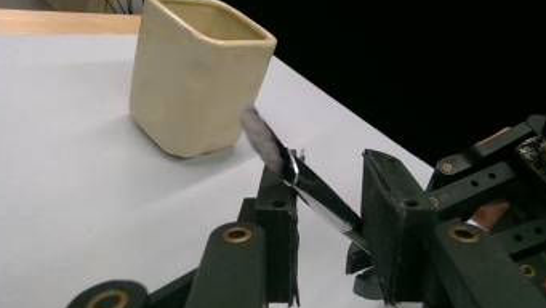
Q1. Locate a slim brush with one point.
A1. <300, 180>

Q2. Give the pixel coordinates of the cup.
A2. <196, 71>

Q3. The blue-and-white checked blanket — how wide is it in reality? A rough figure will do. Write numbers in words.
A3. blue-and-white checked blanket not found

